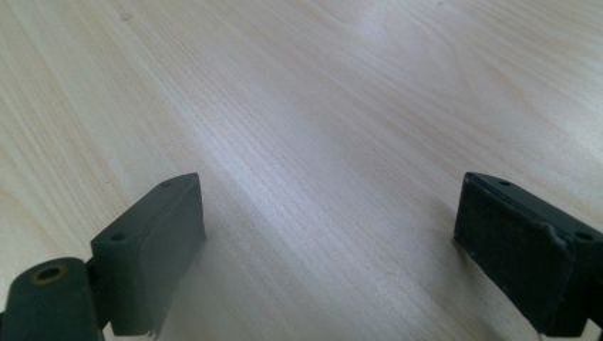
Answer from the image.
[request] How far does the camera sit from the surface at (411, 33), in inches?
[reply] About 5.9in.
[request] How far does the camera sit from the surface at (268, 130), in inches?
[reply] About 4.8in.
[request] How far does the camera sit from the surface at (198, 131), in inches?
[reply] About 4.8in.
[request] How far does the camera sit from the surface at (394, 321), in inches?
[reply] About 3.5in.
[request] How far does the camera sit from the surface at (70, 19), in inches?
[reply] About 6.2in.
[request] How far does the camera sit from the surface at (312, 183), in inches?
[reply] About 4.4in.
